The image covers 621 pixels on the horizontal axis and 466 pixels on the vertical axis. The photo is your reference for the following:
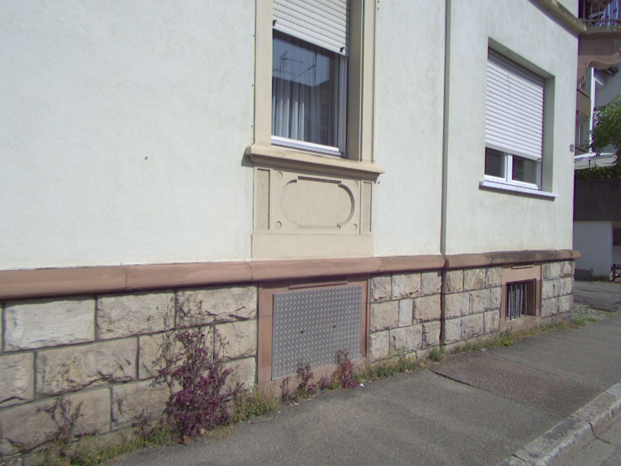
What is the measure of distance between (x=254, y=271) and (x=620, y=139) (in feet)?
51.4

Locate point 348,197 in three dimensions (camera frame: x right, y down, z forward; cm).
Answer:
(34, -31, 403)

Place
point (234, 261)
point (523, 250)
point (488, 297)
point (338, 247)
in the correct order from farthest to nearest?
1. point (523, 250)
2. point (488, 297)
3. point (338, 247)
4. point (234, 261)

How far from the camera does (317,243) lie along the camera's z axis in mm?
3740

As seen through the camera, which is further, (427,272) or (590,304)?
(590,304)

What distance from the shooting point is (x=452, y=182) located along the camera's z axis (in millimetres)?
5030

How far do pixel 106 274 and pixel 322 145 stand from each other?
262cm

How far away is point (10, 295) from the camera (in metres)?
2.22

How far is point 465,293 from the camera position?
5.12 meters

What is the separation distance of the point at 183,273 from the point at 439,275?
2984 mm

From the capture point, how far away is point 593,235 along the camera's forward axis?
14909 millimetres

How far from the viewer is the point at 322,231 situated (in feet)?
12.5

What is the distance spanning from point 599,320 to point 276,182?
23.6ft

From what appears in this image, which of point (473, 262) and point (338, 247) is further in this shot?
point (473, 262)

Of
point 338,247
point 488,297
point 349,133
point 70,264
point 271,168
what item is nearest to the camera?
point 70,264

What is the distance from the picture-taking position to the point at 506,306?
580cm

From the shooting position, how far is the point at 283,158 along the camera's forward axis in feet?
11.4

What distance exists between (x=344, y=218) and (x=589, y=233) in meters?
14.2

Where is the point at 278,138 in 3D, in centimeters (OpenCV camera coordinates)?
(-28, -78, 377)

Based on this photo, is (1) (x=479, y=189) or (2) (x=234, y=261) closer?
(2) (x=234, y=261)

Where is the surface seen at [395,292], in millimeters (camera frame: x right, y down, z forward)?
(834, 560, 4346)

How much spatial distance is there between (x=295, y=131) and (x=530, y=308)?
4.50 meters

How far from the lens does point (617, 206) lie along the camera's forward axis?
14383mm
